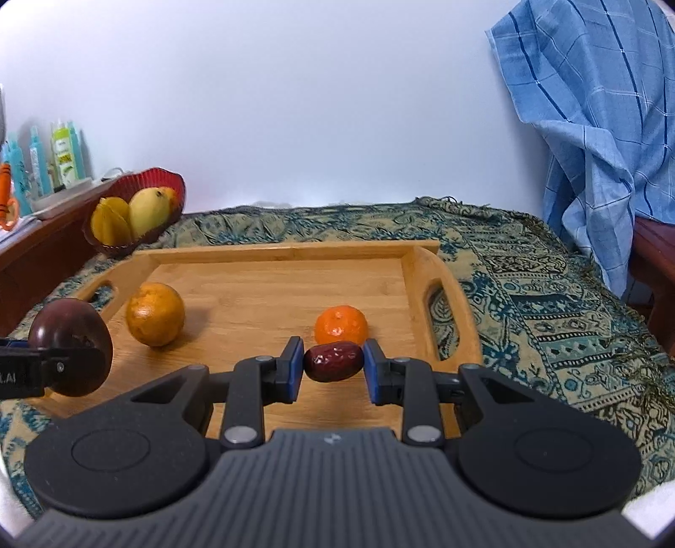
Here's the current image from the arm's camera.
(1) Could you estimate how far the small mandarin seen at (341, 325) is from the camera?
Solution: 0.204 meters
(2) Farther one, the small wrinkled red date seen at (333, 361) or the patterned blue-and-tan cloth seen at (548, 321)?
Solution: the patterned blue-and-tan cloth
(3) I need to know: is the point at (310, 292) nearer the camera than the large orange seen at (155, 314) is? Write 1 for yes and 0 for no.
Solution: 0
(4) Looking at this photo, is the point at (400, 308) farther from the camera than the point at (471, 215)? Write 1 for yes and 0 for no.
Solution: 0
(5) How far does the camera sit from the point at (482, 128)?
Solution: 0.557 meters
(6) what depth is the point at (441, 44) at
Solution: 0.483 meters
